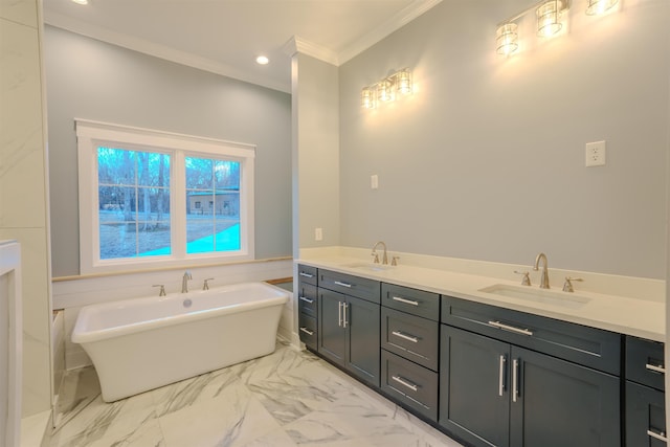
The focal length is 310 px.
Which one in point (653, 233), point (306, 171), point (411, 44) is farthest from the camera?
point (306, 171)

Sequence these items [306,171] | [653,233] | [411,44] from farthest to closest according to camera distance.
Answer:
[306,171] → [411,44] → [653,233]

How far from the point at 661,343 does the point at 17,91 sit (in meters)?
3.09

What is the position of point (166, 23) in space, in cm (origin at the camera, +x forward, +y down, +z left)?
(265, -173, 145)

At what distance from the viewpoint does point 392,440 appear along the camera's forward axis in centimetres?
176

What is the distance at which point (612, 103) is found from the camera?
1.55 metres

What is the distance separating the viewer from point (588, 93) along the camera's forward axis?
162 centimetres

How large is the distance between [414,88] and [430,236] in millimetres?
1216

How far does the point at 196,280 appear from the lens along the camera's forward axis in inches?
129

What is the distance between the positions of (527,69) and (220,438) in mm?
2839

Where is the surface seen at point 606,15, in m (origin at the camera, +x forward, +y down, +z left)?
(1.56, -1.06, -1.38)

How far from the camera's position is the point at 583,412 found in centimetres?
123

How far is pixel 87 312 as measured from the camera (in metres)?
2.42

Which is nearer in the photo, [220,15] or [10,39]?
[10,39]

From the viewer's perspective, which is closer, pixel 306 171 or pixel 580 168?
pixel 580 168

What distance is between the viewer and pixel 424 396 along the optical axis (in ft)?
5.98

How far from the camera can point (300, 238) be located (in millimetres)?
2986

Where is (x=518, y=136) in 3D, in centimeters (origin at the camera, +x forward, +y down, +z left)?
(190, -54, -114)

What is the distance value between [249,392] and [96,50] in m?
3.18

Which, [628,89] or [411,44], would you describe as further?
[411,44]

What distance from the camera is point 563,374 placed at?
4.20 feet

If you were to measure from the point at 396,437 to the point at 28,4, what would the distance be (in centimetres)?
314

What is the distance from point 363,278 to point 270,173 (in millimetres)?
2146
